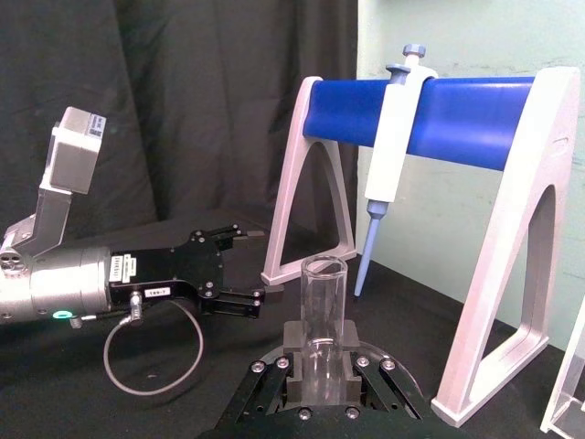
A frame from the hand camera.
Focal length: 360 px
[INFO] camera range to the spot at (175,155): 72.5 centimeters
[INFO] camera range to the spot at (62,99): 58.2 centimeters
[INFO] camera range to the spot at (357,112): 38.5 centimeters
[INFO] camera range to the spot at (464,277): 78.9 centimeters
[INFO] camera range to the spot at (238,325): 43.1 centimeters
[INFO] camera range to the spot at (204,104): 71.4 centimeters
